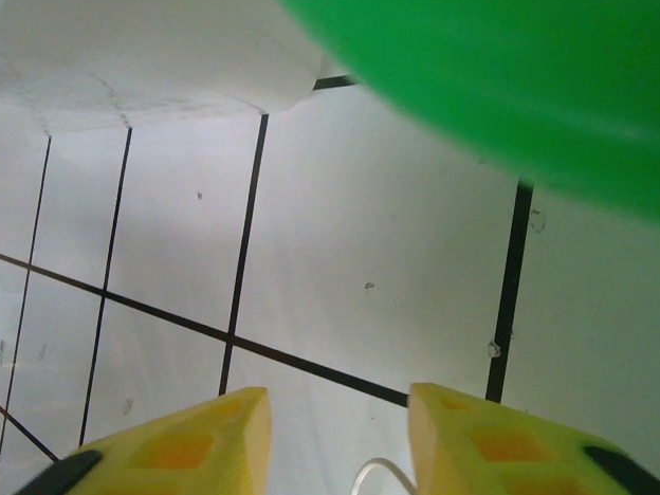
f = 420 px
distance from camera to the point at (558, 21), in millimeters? 94 millimeters
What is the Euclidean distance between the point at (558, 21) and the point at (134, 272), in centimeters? 19.8 centimeters
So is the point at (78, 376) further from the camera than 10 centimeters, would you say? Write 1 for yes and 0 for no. 1
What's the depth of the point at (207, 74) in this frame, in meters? 0.105 meters
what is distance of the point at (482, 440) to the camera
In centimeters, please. 7.0 centimeters
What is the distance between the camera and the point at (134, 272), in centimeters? 20.7 centimeters
